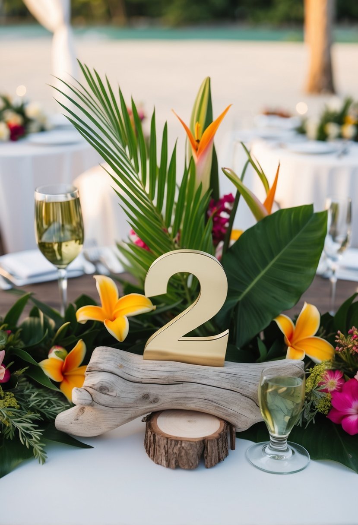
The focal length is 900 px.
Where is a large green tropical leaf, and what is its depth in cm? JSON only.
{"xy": [271, 268], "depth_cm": 150.9}
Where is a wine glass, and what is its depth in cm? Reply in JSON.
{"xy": [58, 229], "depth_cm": 164.7}
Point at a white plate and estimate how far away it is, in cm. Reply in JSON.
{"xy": [55, 137], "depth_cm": 383.6}
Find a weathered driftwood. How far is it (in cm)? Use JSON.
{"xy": [162, 390], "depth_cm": 141.1}
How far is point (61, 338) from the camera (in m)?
1.568
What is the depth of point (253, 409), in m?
1.425
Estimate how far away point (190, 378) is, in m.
1.419
